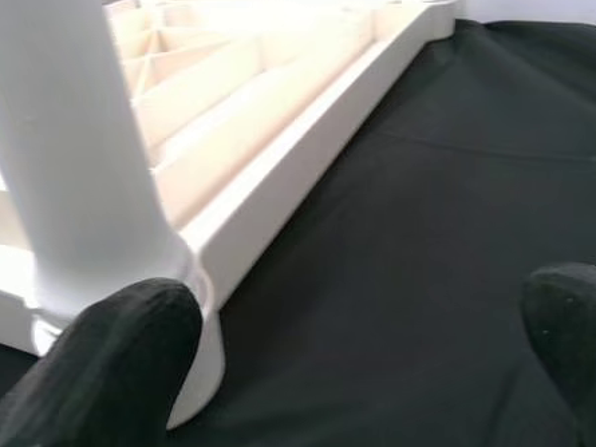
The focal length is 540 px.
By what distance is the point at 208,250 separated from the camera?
7.43 inches

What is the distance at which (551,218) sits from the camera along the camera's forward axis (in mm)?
243

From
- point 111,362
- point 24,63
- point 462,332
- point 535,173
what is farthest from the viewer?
point 535,173

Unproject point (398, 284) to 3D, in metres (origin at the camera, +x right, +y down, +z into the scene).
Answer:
(0.038, 0.023, 0.205)

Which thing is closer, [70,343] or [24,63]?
[70,343]

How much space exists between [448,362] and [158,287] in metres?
0.109

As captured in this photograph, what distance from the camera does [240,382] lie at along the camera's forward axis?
0.165m

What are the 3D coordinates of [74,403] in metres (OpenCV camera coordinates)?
(-0.025, 0.020, 0.061)

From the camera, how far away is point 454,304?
7.56 inches

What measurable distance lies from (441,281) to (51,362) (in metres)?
0.161

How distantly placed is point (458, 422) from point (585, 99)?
30.2 centimetres

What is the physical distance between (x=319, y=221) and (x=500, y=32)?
0.374 m

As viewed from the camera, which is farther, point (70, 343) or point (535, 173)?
point (535, 173)

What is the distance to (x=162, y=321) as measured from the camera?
3.24 inches

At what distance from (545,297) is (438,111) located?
291mm

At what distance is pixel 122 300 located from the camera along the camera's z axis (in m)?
0.082

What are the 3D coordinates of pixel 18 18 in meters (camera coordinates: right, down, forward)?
(-0.054, -0.040, 0.107)

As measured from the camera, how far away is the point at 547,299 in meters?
0.088

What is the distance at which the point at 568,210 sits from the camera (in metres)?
0.248

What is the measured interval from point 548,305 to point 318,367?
0.095 meters

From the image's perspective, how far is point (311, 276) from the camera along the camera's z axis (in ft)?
0.692

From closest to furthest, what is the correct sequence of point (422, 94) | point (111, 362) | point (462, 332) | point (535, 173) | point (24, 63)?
point (111, 362)
point (24, 63)
point (462, 332)
point (535, 173)
point (422, 94)

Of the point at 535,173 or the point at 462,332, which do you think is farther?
the point at 535,173
